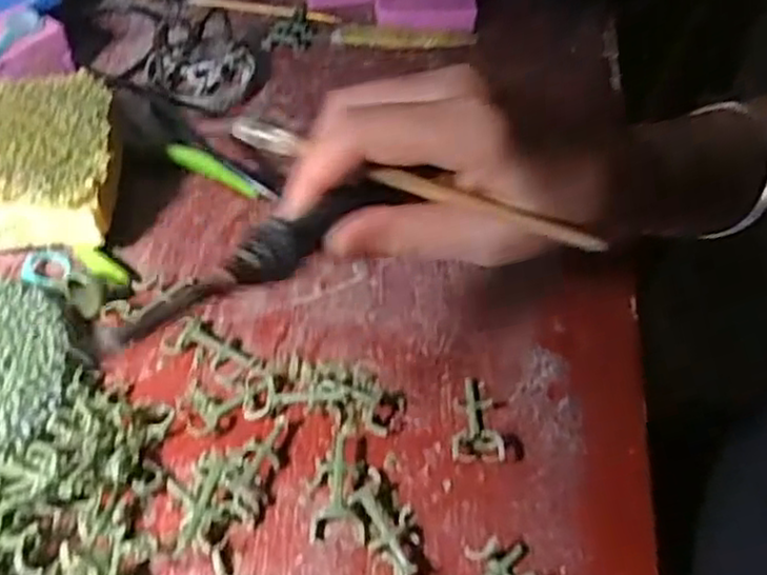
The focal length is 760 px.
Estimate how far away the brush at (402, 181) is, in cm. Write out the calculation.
Opposite edges: (230, 123), (606, 251)
Actual size across the view ≈ 14.7 cm
Size in pixels = sqrt((606 - 230)^2 + (251 - 123)^2) = 397 px
Depth = focal length * actual size / size in pixels = 760 * 14.7 / 397 = 28.1 cm
